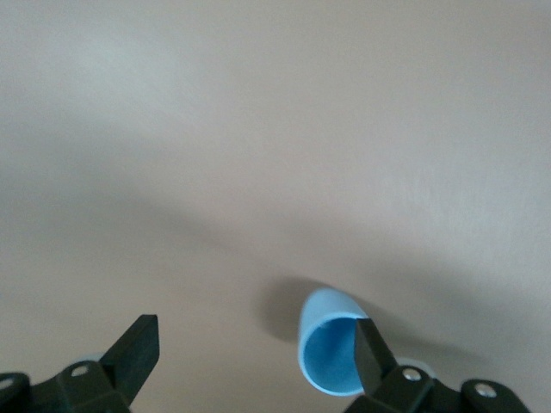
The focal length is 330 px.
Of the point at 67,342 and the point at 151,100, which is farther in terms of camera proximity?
the point at 67,342

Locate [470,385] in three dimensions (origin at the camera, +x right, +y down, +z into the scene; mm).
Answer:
(57, 52, 98)

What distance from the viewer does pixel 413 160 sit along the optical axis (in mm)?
376

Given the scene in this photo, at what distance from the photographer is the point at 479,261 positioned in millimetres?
386

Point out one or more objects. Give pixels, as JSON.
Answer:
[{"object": "cup", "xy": [331, 340]}]

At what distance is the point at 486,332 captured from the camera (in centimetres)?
39.5

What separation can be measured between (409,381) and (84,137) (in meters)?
0.410

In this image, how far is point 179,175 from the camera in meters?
0.386

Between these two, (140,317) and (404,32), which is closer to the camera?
(140,317)

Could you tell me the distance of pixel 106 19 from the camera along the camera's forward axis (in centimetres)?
36.8

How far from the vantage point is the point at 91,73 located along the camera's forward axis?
37.5cm

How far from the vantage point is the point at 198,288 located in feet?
1.315

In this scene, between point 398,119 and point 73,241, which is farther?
point 73,241

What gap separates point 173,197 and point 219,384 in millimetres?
239

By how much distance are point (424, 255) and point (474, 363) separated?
0.150m

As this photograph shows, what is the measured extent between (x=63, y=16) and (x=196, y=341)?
15.89 inches

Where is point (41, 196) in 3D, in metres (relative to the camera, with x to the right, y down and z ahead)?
(-0.281, -0.016, 0.393)

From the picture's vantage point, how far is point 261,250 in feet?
1.292
